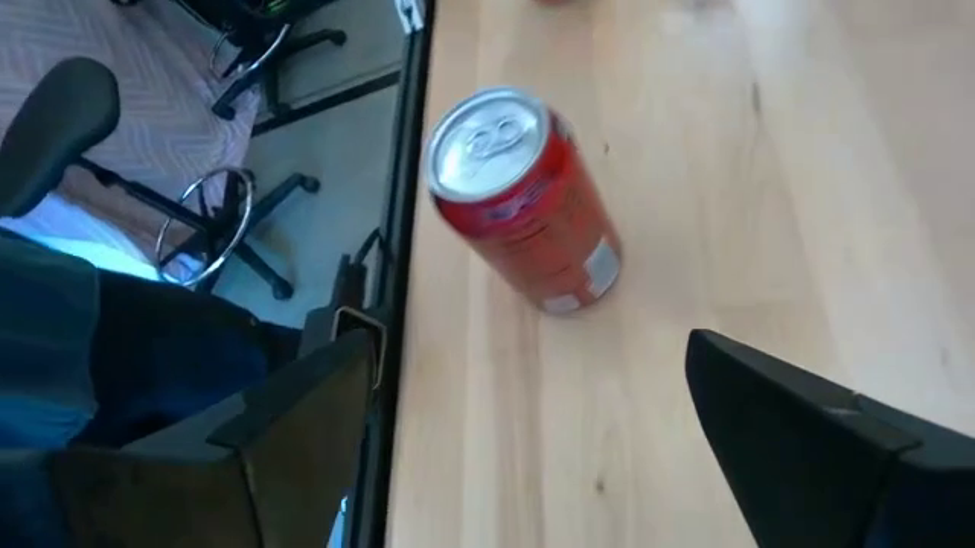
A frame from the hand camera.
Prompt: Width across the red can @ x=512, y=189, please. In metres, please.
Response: Roughly 0.057 m.

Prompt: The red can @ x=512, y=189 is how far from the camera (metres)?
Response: Roughly 0.182 m.

